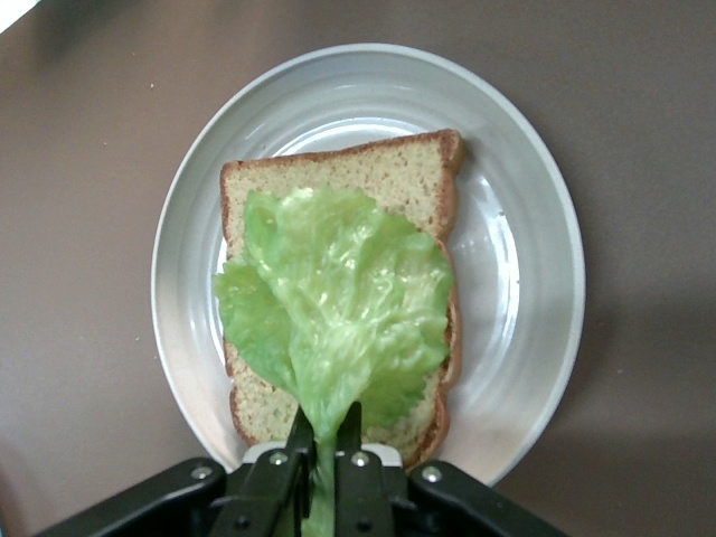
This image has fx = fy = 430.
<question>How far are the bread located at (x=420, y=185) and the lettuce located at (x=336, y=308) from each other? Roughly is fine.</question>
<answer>about 6 cm</answer>
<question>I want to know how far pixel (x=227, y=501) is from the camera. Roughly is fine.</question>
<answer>about 10 cm</answer>
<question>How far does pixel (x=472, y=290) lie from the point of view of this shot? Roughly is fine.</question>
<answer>about 17 cm</answer>
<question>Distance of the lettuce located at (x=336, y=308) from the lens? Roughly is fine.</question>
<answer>about 15 cm</answer>
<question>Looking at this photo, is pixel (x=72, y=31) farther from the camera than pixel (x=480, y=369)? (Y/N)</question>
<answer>Y</answer>
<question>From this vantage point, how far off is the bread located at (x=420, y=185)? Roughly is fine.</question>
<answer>about 17 cm</answer>
